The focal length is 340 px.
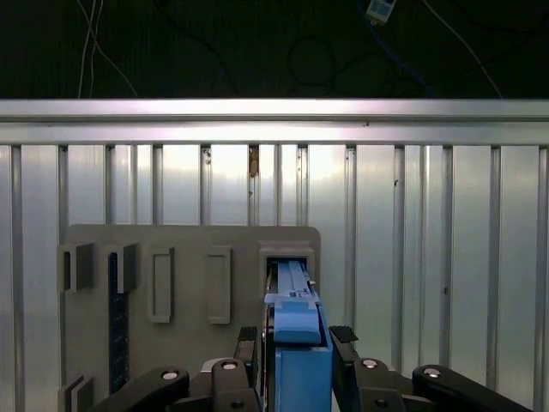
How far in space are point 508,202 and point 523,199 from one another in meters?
0.013

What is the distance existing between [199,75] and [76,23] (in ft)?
1.435

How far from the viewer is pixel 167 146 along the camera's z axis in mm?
280

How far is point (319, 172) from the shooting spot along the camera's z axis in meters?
0.279

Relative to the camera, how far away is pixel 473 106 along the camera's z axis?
27.3cm

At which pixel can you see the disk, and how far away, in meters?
(300, 370), 0.122 meters

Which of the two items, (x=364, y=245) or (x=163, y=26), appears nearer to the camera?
(x=364, y=245)

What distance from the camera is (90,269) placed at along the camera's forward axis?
27.0 cm

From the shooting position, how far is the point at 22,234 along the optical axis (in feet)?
0.930

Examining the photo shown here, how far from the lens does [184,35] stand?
108.2cm

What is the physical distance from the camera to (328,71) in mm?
1080

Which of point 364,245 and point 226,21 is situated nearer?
point 364,245

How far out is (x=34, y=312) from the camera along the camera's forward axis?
0.931ft

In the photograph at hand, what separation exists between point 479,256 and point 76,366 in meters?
0.345

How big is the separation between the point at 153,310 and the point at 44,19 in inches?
49.61

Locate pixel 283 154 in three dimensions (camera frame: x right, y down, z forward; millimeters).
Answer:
(9, -45, 279)

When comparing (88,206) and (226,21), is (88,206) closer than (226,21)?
Yes

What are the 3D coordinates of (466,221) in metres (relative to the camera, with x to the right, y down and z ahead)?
(0.159, 0.010, 0.278)
